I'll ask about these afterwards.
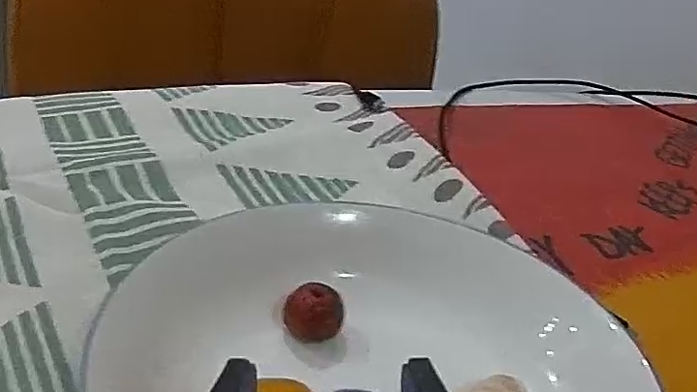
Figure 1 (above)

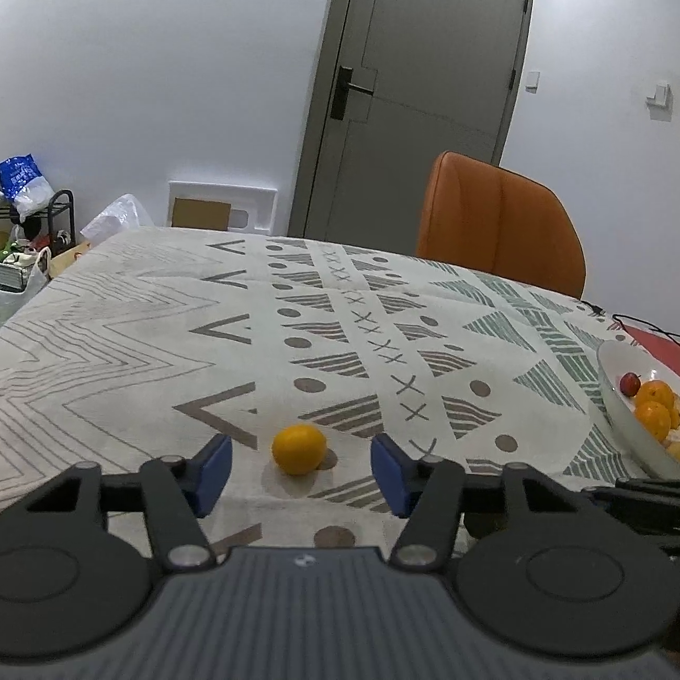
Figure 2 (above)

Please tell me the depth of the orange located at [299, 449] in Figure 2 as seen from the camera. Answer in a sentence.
I'd say 17 cm.

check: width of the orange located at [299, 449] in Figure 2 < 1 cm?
No.

